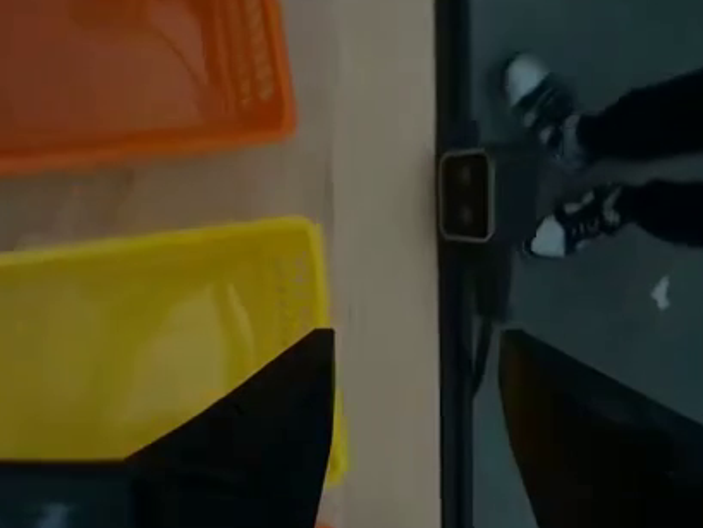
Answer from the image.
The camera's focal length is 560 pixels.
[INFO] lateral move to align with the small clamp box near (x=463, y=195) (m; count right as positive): 0.03
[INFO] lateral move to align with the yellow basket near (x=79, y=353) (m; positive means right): -0.14
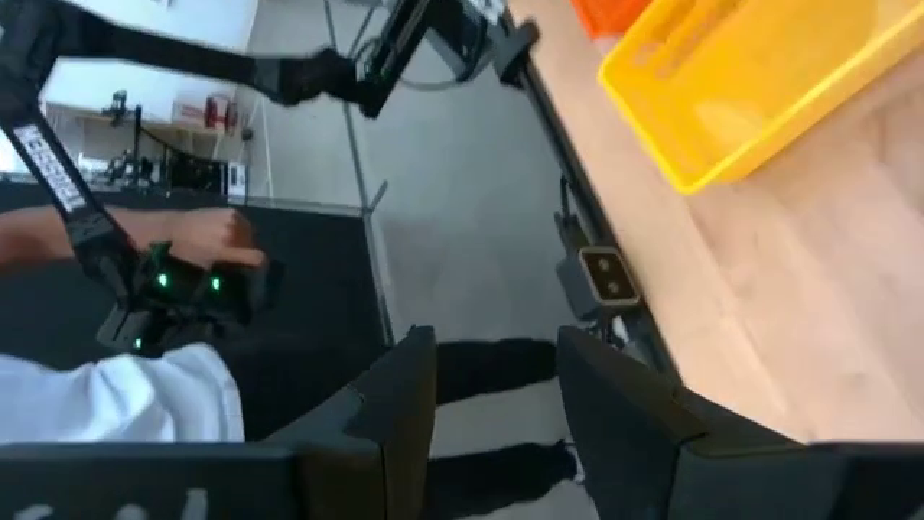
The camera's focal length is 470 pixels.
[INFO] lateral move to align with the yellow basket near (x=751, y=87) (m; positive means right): 0.17
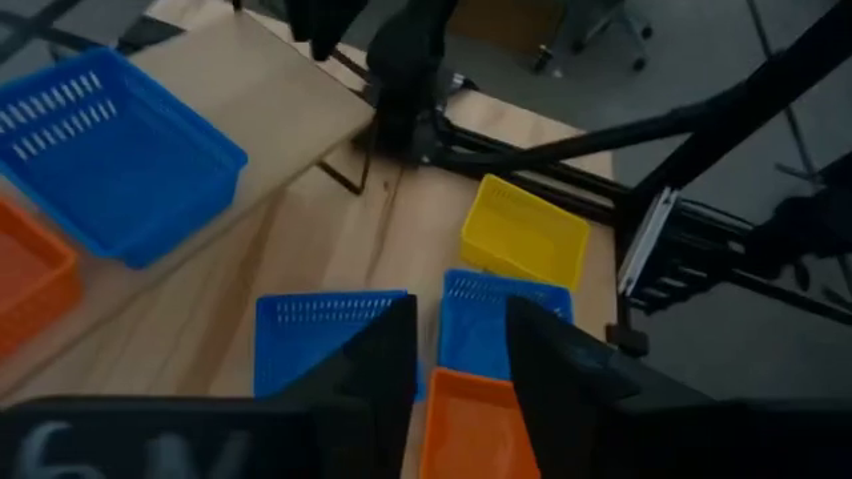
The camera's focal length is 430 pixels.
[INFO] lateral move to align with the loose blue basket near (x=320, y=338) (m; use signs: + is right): -0.13
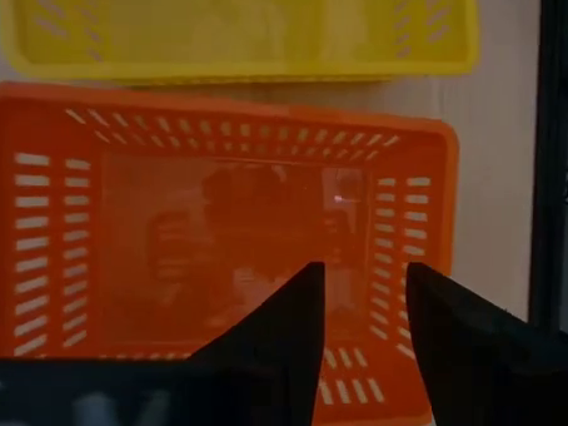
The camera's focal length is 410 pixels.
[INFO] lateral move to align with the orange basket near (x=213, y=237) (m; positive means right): -0.07
